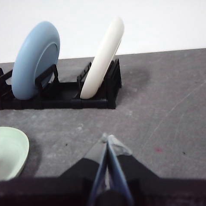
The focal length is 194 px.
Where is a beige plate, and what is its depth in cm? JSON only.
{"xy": [102, 56], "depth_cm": 35.2}
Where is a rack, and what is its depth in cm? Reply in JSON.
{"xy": [66, 97], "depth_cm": 50.3}
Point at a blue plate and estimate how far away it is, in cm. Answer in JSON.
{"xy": [35, 60], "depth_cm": 40.2}
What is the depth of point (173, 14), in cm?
67.9
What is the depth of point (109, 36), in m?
0.35
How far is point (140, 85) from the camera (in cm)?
51.9
